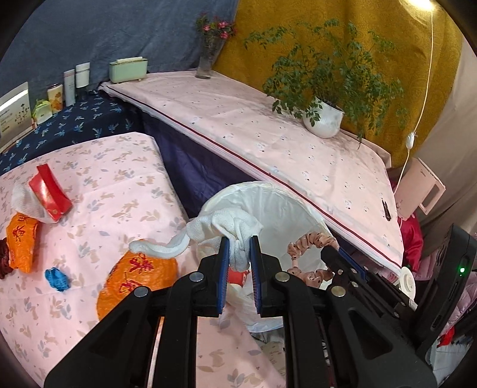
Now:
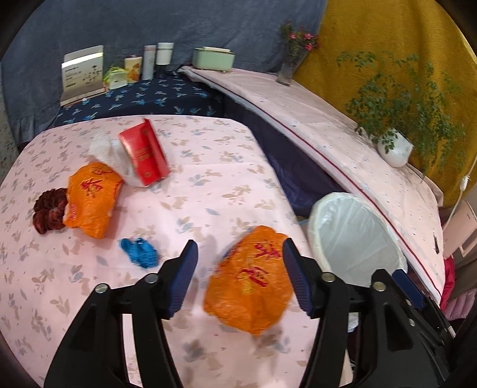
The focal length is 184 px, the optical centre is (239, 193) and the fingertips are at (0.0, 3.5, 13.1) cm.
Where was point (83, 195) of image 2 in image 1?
[14, 241]
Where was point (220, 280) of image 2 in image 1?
[107, 294]
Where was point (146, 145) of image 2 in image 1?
[48, 186]
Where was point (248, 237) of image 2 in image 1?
[127, 253]
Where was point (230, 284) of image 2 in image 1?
[115, 297]
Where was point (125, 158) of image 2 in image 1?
[38, 201]
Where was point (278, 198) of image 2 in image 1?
[163, 206]
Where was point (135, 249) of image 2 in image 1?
[51, 277]
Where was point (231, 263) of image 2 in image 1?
[113, 279]
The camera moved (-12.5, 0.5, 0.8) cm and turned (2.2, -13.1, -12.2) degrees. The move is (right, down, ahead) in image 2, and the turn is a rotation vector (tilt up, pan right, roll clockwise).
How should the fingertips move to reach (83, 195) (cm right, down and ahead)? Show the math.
Same point in image 1: (14, 241)
Lens distortion: too large to triangulate
Estimated depth ≈ 16.2 cm
Right of the camera ≈ -18.8 cm
Down from the camera ≈ 0.2 cm
Offset = (right, down, depth) − fingertips = (-18.8, 0.2, 16.2) − (0.0, 3.5, 13.1) = (-18.8, -3.3, 3.1) cm
Between the fingers? no
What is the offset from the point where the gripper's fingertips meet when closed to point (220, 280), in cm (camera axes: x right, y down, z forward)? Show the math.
Same point in image 1: (107, 294)
Lens distortion: too large to triangulate
Estimated depth ≈ 17.6 cm
Right of the camera ≈ -1.9 cm
Down from the camera ≈ 9.0 cm
Offset = (right, down, depth) − fingertips = (-1.9, 9.0, 17.6) − (0.0, 3.5, 13.1) = (-1.9, 5.5, 4.5) cm
Between the fingers? no
